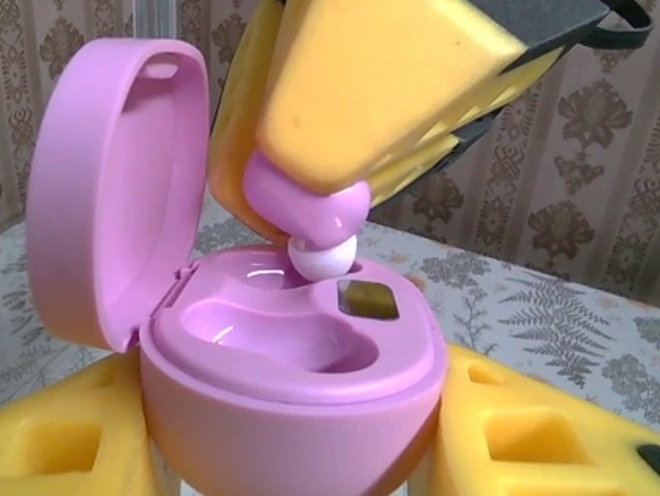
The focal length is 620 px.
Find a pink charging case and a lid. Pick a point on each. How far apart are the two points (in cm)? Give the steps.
Pink charging case: at (292, 400), depth ≈ 6.2 cm
Lid: at (127, 231), depth ≈ 9.1 cm
Offset across the image ≈ 2.8 cm
Depth offset = 9.1 - 6.2 = 2.9 cm
Distance = √(offset across the image² + depth offset²) = √(2.8² + 2.9²) = 4.0 cm
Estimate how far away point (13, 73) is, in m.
0.656
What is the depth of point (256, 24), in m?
0.141
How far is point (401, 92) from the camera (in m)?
0.091
